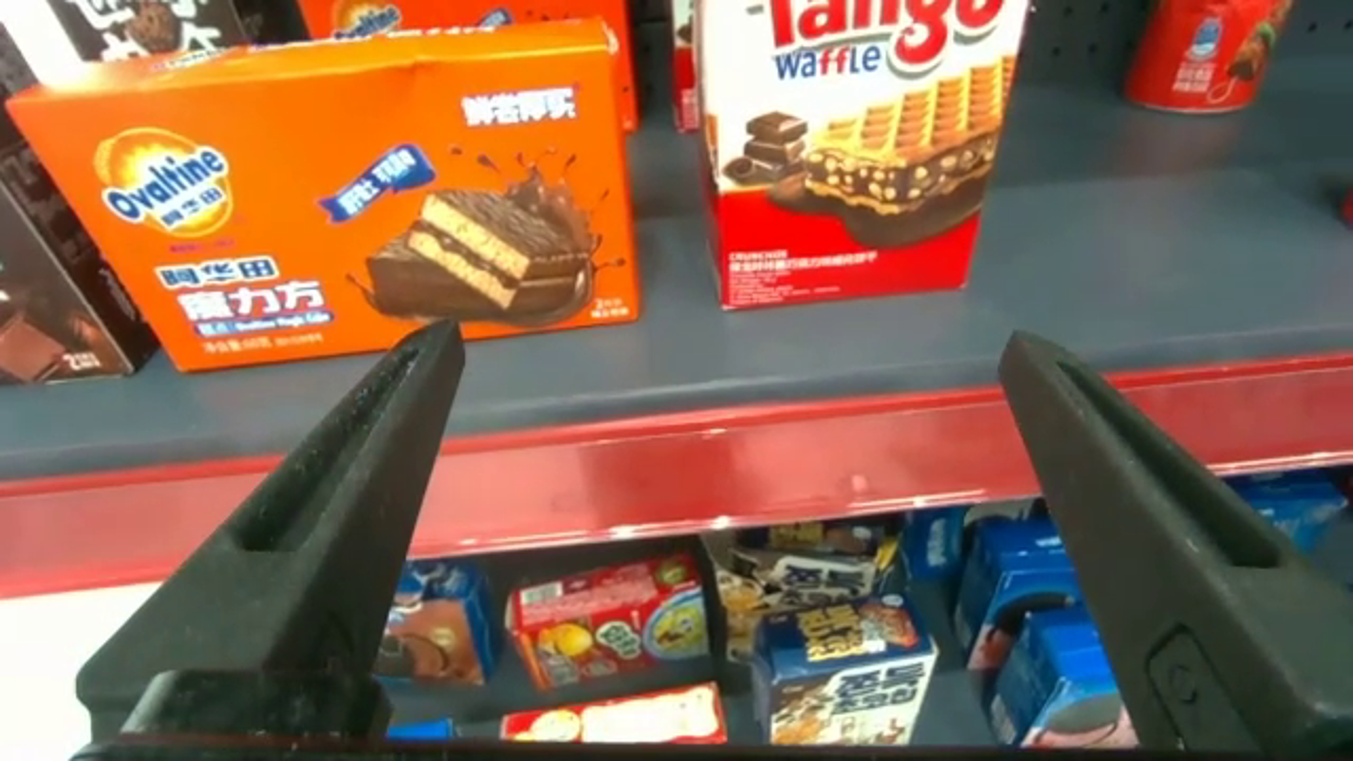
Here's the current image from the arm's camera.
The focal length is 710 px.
Q1. For a two-finger grasp, how wide is the orange cake box at column 335, row 191 in centimeters?
A1. 10.2

Q2. Estimate the physical length of the orange cake box at column 335, row 191 from the picture. Use centimeters.
A2. 16.9

Q3. what depth is the wafer box at column 853, row 85 at
Use centimeters.
A3. 21.9

Q4. Camera distance of the orange cake box at column 335, row 191 in centimeters?
A4. 22.2

